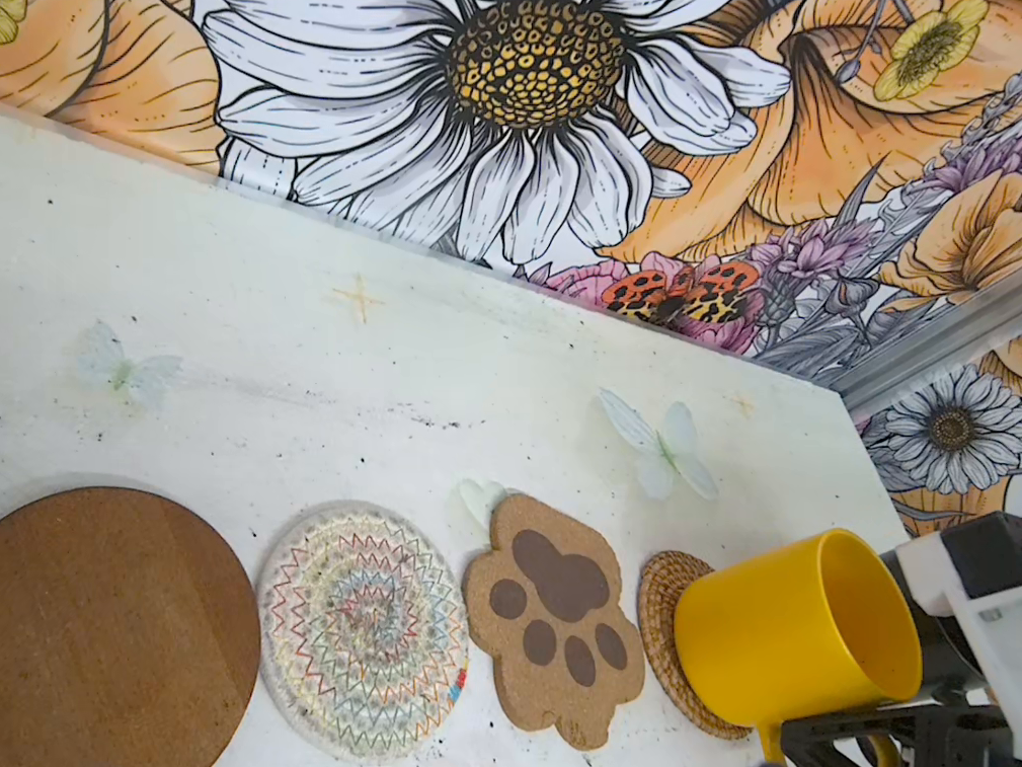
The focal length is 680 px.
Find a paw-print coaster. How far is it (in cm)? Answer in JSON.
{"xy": [554, 620], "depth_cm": 36.3}
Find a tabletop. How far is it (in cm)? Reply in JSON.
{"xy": [230, 385], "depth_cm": 33.2}
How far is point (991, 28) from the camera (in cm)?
42.2
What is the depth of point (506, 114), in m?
0.42
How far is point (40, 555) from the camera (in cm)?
24.3
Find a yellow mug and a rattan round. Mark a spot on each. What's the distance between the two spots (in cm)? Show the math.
Yellow mug: at (792, 625), depth ≈ 34.1 cm
Rattan round: at (665, 615), depth ≈ 41.3 cm
Offset across the image ≈ 4.2 cm
Depth offset = 41.3 - 34.1 = 7.2 cm
Total distance = sqrt(offset across the image^2 + depth offset^2) = sqrt(4.2^2 + 7.2^2) = 8.3 cm
